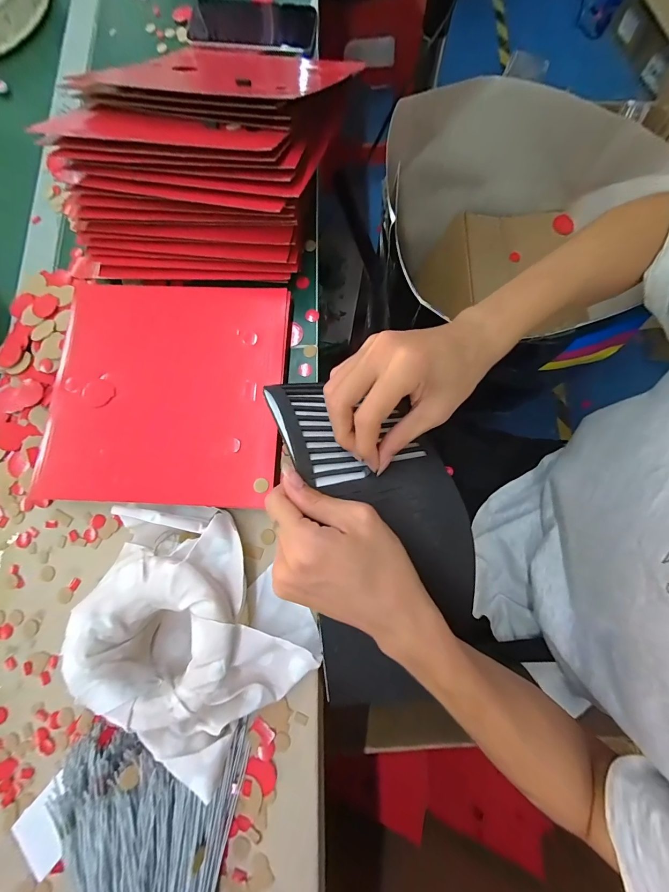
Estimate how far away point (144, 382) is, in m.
0.318
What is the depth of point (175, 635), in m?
0.238
